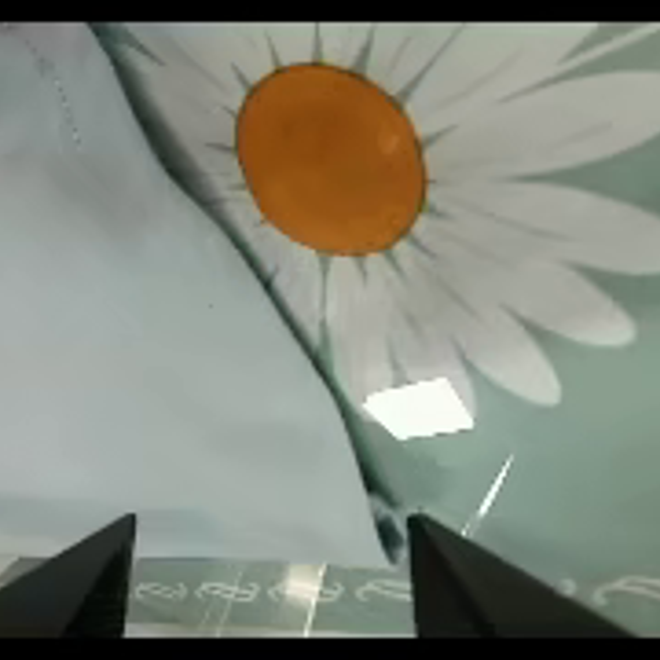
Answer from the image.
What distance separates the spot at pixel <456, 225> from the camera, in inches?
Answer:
6.1in
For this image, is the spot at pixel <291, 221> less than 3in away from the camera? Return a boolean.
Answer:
False
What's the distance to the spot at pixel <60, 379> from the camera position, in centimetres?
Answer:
23.6cm
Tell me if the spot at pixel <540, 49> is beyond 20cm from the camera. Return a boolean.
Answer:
False
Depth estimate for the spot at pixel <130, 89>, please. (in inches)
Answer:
6.6in
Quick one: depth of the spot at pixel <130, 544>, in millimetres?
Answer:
180mm
